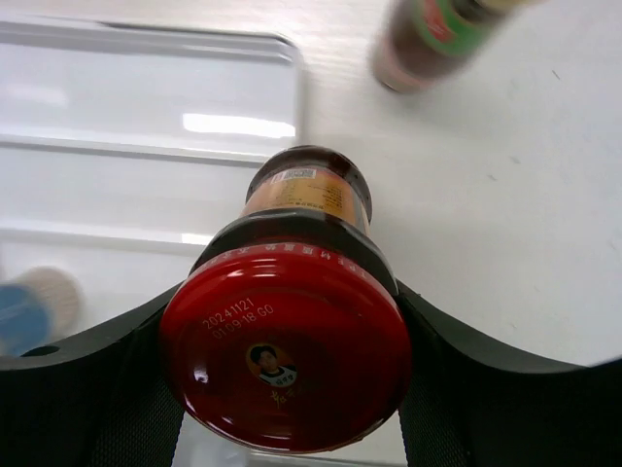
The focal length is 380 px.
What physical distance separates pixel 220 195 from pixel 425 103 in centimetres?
18.1

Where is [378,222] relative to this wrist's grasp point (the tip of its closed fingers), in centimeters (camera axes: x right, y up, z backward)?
(6.3, 3.1, -17.5)

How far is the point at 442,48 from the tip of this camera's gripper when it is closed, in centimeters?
12.2

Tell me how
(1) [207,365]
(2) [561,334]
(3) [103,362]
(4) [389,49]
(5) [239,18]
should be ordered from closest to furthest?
(3) [103,362] < (1) [207,365] < (4) [389,49] < (5) [239,18] < (2) [561,334]

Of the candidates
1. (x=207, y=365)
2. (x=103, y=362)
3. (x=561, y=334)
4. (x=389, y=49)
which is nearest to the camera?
(x=103, y=362)

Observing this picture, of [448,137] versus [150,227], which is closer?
[448,137]

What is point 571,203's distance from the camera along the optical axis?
1.025 ft

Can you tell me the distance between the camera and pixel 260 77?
292 millimetres

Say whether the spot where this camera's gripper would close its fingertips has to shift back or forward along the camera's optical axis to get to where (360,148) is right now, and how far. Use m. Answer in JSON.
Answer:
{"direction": "forward", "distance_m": 0.159}

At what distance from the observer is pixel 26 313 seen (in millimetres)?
286

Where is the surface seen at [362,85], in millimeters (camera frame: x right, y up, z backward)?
(40, 120, -295)

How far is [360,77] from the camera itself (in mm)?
294

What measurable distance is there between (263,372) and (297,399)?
0.013 meters

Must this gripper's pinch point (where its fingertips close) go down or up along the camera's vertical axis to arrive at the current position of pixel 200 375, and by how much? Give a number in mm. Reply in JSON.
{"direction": "down", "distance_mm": 19}

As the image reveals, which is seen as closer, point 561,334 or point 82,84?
point 82,84

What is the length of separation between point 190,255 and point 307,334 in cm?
26.4

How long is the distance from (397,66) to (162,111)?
0.185 meters

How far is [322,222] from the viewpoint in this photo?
111 millimetres

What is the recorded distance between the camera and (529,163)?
1.003 ft

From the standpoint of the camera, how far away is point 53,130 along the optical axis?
0.307 metres

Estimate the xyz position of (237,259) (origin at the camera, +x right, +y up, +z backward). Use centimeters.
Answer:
(-1.7, -0.5, -9.0)

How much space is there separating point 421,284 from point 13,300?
12.96 inches

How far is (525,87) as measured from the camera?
0.290 m

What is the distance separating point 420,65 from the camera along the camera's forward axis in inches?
7.81

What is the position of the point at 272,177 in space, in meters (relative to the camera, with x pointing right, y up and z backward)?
(-0.016, 0.025, -0.154)

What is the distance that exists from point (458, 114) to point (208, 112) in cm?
19.7

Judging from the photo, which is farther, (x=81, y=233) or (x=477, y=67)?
(x=81, y=233)
